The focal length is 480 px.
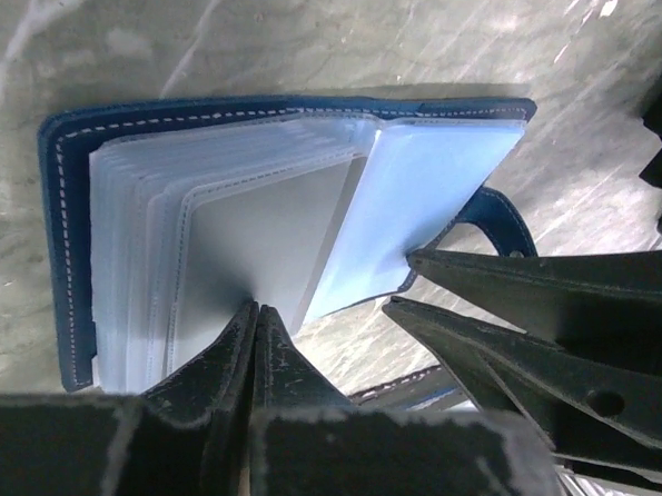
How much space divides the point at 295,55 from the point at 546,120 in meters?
0.130

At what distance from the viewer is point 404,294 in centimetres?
25.5

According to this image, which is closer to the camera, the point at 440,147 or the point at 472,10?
the point at 472,10

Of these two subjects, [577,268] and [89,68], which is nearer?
[89,68]

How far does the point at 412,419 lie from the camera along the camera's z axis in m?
0.034

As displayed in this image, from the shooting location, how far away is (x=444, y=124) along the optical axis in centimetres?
15.0

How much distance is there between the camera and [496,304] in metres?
0.201

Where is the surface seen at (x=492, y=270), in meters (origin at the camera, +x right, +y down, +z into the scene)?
(0.059, 0.009, 0.185)

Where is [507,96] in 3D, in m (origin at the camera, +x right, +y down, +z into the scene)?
(0.061, -0.053, 0.174)

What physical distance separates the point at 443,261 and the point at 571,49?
0.085 metres

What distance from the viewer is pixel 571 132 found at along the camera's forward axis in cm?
22.2

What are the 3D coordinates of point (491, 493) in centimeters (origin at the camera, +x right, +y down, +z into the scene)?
(1.0, 1.5, 3.1)

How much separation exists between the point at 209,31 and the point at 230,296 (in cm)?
6.8

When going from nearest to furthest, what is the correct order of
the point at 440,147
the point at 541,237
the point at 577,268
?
the point at 440,147
the point at 577,268
the point at 541,237

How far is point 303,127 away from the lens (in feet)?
0.407

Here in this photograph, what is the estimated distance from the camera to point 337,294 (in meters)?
0.194

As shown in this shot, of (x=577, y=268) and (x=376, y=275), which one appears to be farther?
(x=376, y=275)

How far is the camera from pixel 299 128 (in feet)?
0.405

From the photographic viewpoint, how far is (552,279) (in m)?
0.176

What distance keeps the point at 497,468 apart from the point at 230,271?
10.0cm

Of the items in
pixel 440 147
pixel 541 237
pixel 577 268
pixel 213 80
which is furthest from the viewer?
pixel 541 237

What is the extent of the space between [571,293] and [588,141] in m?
0.099
